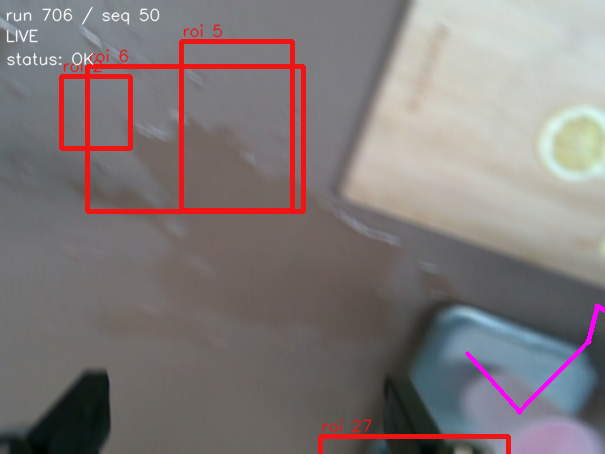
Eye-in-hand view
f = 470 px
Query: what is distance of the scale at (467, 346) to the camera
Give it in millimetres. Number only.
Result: 413
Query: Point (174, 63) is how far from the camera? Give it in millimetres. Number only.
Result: 373
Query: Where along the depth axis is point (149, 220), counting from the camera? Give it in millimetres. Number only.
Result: 404
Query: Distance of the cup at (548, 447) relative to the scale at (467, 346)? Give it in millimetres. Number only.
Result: 95
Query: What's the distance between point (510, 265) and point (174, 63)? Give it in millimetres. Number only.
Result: 343
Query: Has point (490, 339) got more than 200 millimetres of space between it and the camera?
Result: yes
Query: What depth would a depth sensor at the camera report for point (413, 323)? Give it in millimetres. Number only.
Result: 445
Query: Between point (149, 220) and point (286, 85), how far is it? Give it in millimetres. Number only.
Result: 165
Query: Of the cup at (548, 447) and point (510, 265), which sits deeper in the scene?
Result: point (510, 265)
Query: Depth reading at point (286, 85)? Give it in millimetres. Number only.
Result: 383
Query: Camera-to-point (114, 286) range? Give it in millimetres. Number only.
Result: 417
